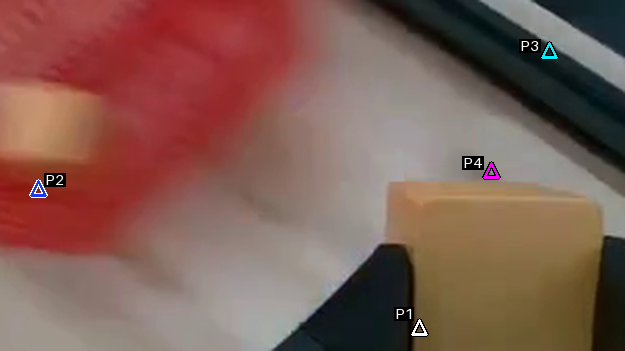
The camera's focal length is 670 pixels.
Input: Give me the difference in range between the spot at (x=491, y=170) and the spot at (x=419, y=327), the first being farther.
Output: That's about 16.5 centimeters.
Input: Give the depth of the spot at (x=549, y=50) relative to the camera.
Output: That's 26.2 centimeters.
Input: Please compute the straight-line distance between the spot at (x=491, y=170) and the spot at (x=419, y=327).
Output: That's roughly 17.6 centimeters.
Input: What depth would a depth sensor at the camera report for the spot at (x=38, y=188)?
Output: Close to 26.9 centimeters.
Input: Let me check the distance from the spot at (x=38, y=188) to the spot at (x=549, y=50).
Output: roughly 20.5 centimeters
